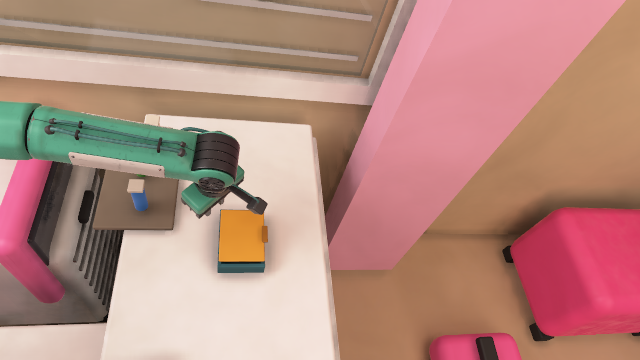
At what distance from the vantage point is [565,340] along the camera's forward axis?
185.2cm

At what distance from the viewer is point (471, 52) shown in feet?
2.792

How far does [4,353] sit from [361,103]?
1.052m

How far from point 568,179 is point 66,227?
178.5 cm

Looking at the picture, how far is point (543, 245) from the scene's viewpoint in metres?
1.746

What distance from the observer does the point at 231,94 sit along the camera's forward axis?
115.9cm

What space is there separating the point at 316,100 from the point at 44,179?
719 millimetres

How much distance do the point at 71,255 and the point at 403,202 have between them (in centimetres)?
95.8

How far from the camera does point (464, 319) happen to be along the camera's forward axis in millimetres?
1812

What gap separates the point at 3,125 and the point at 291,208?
612 mm

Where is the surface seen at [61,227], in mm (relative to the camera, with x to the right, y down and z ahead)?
(-677, 124, 1106)

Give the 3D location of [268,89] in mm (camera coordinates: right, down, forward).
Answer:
(-136, -239, 1115)

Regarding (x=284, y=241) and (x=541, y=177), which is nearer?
(x=284, y=241)

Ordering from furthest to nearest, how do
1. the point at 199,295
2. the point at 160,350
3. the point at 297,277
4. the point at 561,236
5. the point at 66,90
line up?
the point at 561,236
the point at 66,90
the point at 297,277
the point at 199,295
the point at 160,350

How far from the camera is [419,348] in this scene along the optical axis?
1703 mm

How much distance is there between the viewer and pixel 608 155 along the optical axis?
158.9cm

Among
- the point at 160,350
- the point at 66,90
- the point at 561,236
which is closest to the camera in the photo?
the point at 160,350

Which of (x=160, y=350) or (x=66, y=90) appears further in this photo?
(x=66, y=90)

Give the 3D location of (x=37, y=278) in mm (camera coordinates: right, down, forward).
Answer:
(-709, 247, 1059)

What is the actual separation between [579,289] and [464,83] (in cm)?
109.6

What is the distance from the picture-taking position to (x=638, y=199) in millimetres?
1921

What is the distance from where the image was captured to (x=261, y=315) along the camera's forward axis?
2.889 feet

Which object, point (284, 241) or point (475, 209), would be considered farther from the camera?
point (475, 209)
